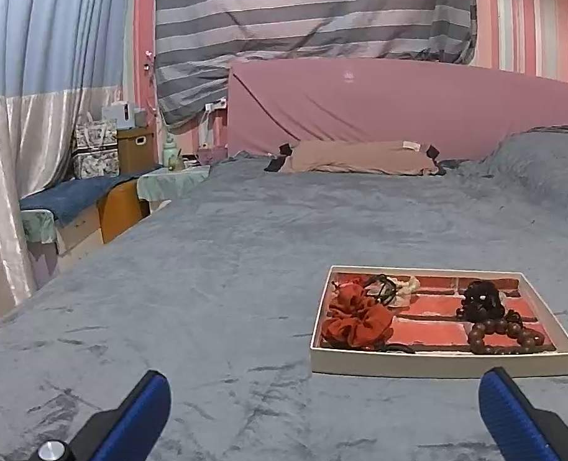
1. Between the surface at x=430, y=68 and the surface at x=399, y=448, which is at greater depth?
The more distant is the surface at x=430, y=68.
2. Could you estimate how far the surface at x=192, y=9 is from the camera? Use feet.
I'd say 6.0 ft.
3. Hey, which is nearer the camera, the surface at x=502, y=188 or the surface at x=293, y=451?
Should be the surface at x=293, y=451.
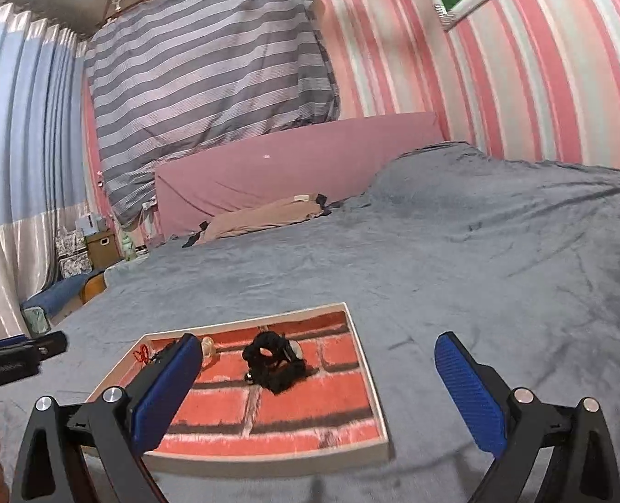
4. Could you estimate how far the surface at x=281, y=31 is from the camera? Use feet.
I'd say 4.8 ft.
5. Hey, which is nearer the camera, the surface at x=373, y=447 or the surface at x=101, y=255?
Should be the surface at x=373, y=447.
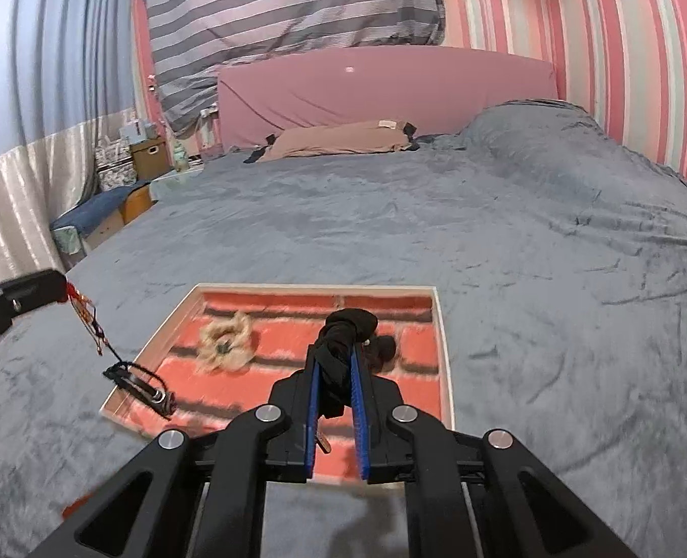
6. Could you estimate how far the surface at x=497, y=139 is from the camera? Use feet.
I'd say 3.4 ft.
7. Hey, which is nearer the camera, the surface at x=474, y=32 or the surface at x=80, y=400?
Should be the surface at x=80, y=400.
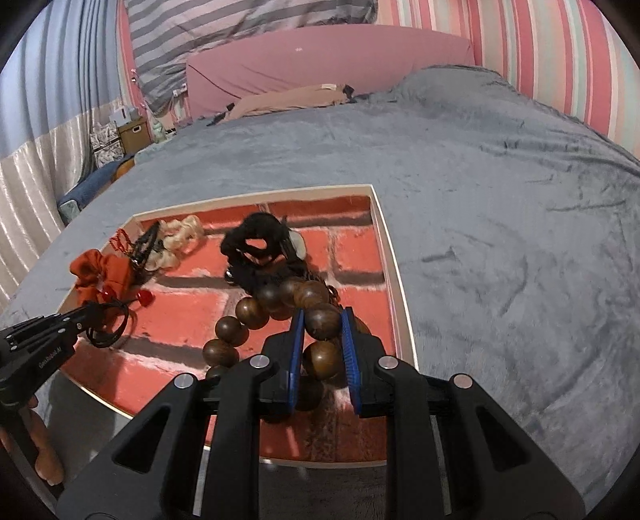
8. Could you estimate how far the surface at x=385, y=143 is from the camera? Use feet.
I'd say 1.6 ft.
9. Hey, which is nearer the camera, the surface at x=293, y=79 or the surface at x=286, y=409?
Should be the surface at x=286, y=409.
